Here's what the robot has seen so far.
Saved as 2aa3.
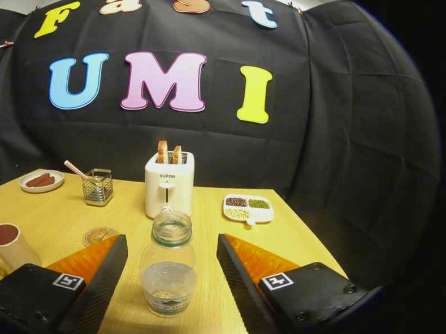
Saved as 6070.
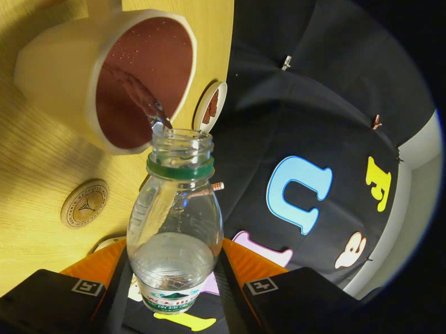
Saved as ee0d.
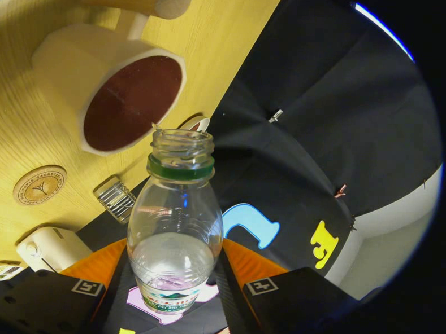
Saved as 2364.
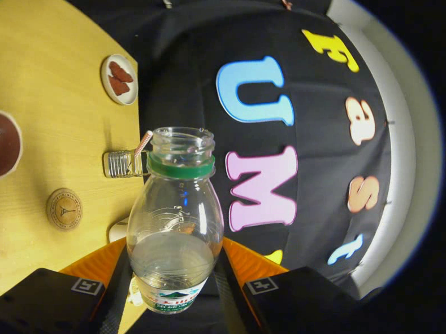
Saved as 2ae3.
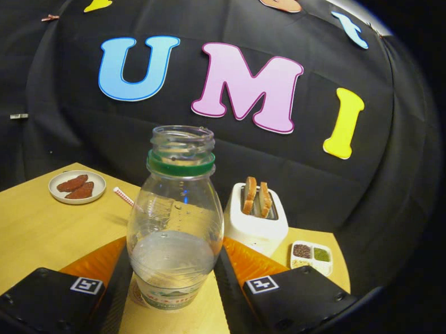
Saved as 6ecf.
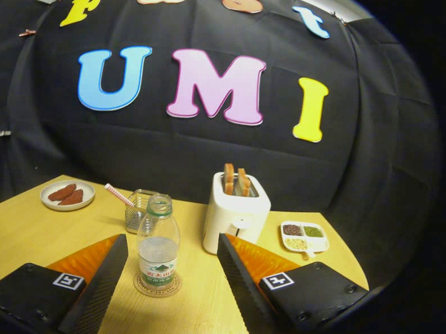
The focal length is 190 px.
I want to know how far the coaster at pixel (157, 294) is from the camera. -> About 0.226 metres.
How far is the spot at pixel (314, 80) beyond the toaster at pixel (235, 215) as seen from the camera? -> About 0.307 metres.
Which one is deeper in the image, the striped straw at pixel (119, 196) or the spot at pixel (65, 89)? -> The spot at pixel (65, 89).
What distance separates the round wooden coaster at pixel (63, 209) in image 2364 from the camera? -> About 0.255 metres.
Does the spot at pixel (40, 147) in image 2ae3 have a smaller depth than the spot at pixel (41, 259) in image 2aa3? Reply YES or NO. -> NO.
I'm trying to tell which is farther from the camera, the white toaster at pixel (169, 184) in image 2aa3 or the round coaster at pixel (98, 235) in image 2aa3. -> The white toaster.
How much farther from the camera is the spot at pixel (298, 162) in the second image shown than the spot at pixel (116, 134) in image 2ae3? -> 0.151 metres.
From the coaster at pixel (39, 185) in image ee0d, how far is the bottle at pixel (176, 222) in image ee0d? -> About 0.266 metres.
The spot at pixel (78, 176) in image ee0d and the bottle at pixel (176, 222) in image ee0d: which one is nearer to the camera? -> The bottle at pixel (176, 222) in image ee0d.
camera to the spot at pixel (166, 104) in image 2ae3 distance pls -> About 0.570 metres.
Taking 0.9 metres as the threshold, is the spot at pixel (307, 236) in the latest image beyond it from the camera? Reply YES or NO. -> NO.
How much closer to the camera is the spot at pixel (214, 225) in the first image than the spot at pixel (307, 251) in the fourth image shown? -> 0.319 metres.
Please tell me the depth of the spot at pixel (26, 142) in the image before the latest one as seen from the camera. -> About 0.550 metres.
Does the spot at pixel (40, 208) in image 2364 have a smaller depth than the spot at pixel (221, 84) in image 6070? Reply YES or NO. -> YES.
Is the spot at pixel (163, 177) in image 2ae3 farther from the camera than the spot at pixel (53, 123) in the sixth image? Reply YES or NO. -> NO.
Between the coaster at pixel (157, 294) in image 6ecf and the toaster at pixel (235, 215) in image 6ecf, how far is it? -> About 0.219 metres.
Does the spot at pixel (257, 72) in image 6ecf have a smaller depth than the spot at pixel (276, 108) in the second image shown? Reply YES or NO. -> YES.
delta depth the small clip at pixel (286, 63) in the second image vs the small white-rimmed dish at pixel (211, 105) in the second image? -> About 0.268 metres.
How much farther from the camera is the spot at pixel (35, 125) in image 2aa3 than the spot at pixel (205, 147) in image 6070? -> 0.452 metres.
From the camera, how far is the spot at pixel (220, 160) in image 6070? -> About 0.718 metres.
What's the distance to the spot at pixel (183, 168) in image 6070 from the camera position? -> About 0.085 metres.
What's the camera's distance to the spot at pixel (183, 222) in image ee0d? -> About 0.091 metres.
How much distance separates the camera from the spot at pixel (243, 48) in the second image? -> About 0.808 metres.
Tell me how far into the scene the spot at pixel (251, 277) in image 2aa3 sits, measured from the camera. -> About 0.084 metres.
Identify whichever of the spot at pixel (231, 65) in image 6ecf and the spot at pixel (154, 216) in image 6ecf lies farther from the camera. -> The spot at pixel (231, 65) in image 6ecf.
